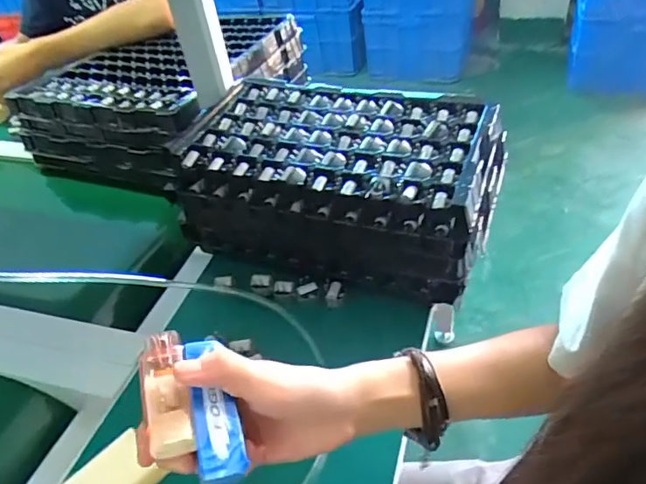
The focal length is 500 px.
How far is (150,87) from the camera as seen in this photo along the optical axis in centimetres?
81.6

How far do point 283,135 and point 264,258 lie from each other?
150 mm

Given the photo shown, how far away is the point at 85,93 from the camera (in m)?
0.83

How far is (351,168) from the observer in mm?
540

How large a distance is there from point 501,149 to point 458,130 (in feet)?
0.21

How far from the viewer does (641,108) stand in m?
1.91

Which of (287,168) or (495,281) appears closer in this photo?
(287,168)

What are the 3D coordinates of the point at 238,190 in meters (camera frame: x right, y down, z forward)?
(-0.095, -0.058, 0.570)

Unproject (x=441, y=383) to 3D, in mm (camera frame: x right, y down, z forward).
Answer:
(85, 101, 359)

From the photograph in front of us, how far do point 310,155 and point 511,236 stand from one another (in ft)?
4.04

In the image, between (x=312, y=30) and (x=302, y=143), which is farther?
(x=312, y=30)

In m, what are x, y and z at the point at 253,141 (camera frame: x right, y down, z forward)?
(-0.081, -0.118, 0.600)

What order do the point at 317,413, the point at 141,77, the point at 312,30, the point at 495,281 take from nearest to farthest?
1. the point at 317,413
2. the point at 141,77
3. the point at 495,281
4. the point at 312,30

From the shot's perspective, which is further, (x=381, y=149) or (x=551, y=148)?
(x=551, y=148)

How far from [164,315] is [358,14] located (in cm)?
165.6

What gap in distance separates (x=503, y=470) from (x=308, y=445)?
0.35m

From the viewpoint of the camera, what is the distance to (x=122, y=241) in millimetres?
850

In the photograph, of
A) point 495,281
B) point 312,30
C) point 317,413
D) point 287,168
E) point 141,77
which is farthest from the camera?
point 312,30

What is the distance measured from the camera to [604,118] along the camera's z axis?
76.20 inches

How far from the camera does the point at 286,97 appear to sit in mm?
649

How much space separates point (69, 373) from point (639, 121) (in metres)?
2.09

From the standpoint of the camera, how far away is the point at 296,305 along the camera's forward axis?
580 millimetres

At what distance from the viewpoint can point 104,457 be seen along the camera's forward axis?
45.1 cm
